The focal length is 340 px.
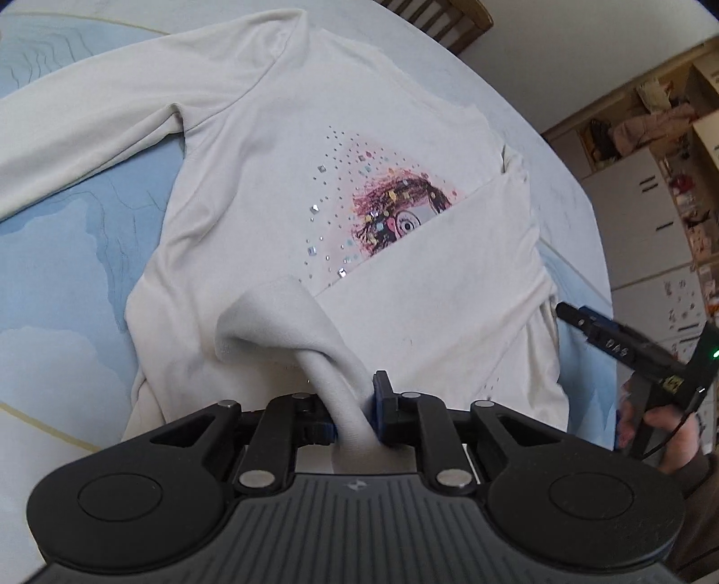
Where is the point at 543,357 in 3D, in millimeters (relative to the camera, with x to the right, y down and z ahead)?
(177, 54, 284)

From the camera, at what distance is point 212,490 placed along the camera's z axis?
2.07 inches

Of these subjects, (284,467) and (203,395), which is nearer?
(284,467)

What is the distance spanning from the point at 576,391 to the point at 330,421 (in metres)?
0.385

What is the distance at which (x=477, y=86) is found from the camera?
0.421 metres

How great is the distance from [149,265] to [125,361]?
4.8cm

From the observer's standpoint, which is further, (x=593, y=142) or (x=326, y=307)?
(x=593, y=142)

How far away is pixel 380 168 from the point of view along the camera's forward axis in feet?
0.824

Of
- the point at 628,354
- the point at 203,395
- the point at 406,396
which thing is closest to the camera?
the point at 406,396

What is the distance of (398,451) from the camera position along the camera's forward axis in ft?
0.337

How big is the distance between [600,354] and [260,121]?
535mm

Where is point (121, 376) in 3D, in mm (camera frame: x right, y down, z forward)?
(-113, 36, 130)

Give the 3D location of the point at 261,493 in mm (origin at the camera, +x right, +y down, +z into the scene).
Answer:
(-18, 37, 55)

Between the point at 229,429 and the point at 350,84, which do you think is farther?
the point at 350,84

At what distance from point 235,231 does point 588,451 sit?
0.601 ft

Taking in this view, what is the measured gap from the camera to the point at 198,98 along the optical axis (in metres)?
0.178

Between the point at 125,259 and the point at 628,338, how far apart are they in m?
0.378

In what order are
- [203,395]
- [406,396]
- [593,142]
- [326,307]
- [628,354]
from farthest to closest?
1. [593,142]
2. [628,354]
3. [326,307]
4. [203,395]
5. [406,396]

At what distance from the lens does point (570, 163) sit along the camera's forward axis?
2.266 metres

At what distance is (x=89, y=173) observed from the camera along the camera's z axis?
135 mm

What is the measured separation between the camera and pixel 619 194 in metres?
1.771

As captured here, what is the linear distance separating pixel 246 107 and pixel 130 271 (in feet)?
0.448

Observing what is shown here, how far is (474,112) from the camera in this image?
359 mm
